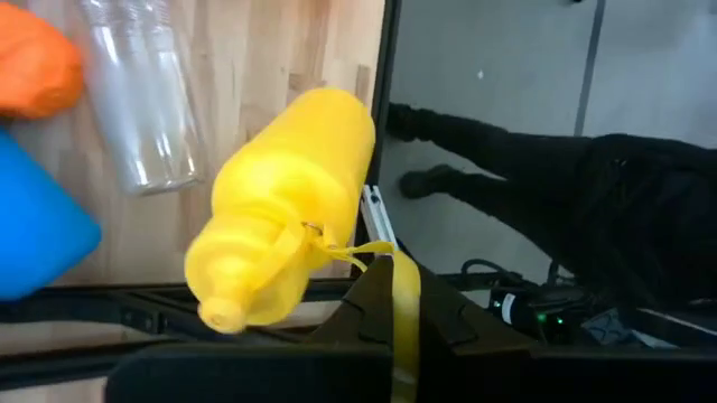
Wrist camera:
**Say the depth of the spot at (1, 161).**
22.6 cm

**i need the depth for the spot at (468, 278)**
47.6 cm

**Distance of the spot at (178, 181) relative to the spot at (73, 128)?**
8.6 cm

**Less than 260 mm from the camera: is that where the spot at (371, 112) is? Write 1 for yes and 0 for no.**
0

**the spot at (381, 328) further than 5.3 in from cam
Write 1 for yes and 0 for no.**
0

